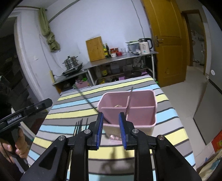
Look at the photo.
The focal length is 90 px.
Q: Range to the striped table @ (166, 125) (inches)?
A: 9.3
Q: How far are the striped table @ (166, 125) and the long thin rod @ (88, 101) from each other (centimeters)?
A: 42.7
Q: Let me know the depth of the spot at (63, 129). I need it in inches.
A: 14.0
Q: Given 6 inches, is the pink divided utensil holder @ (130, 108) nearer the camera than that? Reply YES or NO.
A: NO
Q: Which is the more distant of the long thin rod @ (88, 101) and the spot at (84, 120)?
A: long thin rod @ (88, 101)
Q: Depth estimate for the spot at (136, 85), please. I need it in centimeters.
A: 50.6
